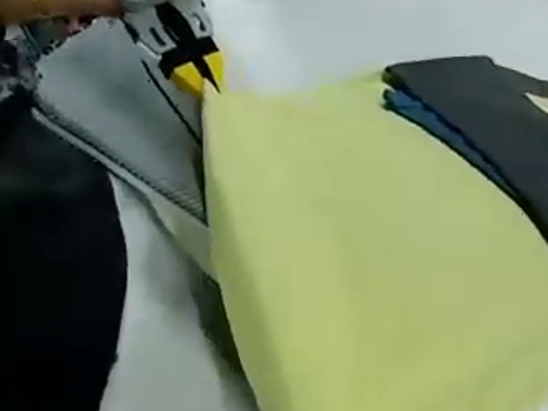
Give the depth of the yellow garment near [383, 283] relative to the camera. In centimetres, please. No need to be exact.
17

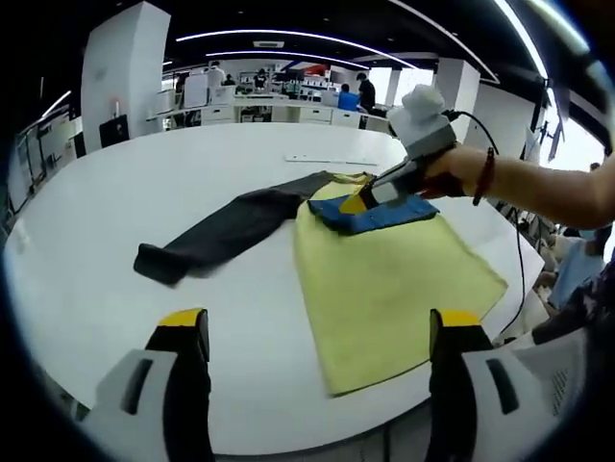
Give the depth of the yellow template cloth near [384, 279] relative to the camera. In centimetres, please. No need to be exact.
25

